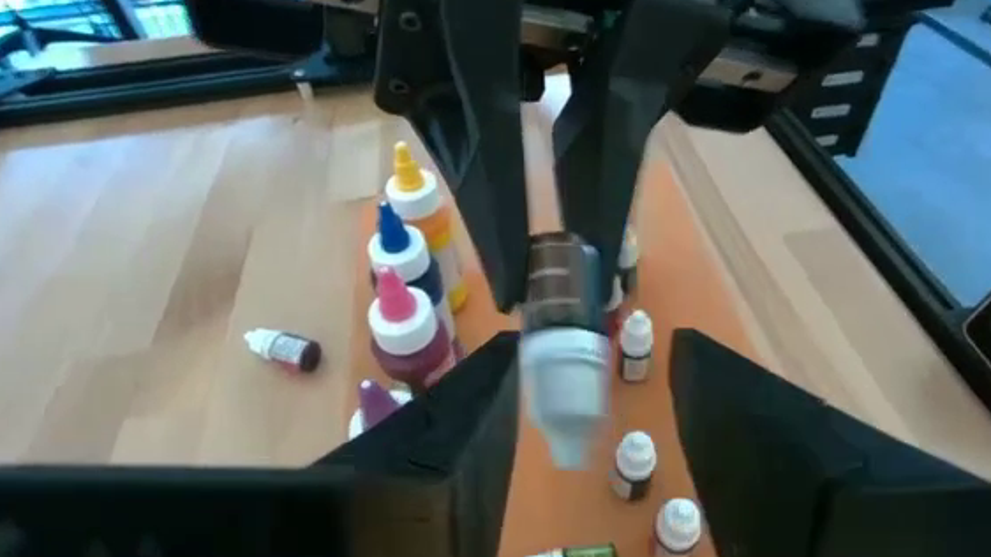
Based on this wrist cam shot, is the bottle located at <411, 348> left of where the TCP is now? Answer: yes
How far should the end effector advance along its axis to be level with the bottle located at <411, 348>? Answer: around 11.7cm
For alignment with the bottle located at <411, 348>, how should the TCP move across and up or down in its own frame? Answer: left: 6.0cm, down: 6.2cm
